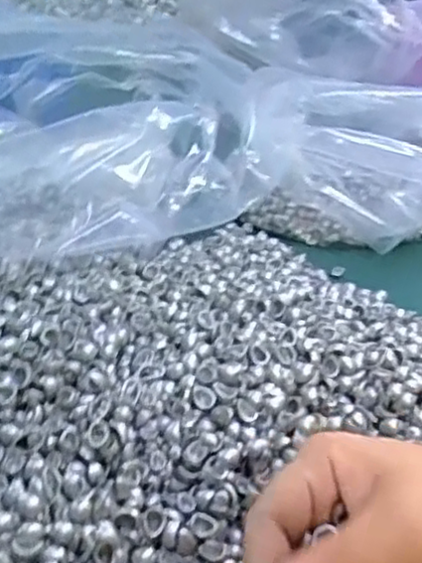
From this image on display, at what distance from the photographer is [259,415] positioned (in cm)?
34.8

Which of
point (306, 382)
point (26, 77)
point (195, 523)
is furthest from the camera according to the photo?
point (26, 77)

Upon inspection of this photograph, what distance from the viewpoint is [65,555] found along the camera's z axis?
272 millimetres

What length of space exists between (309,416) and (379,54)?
1.547 feet

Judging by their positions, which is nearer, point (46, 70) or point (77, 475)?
point (77, 475)

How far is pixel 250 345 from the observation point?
38.0 centimetres

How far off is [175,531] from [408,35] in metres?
0.581

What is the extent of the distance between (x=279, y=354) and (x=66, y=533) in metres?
0.159

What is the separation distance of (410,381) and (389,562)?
16.7 centimetres

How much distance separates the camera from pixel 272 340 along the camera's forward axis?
0.395 meters

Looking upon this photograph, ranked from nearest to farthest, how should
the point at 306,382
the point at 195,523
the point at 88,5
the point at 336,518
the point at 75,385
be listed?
the point at 336,518
the point at 195,523
the point at 75,385
the point at 306,382
the point at 88,5

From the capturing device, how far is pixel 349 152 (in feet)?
1.684

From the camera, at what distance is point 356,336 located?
1.396 feet

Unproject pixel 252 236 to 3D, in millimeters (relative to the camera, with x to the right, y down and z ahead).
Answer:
(31, -34, 542)

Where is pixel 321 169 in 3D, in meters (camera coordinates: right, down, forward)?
(0.079, -0.081, 0.517)

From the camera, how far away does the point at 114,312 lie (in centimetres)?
38.6

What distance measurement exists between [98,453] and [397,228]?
30.3 centimetres

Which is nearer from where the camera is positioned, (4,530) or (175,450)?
(4,530)

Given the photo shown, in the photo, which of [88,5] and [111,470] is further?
[88,5]

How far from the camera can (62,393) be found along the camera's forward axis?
329 millimetres

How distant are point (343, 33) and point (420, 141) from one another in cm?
15.5

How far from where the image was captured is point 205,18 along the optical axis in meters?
0.694

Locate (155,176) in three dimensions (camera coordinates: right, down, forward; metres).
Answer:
(-0.036, -0.067, 0.440)
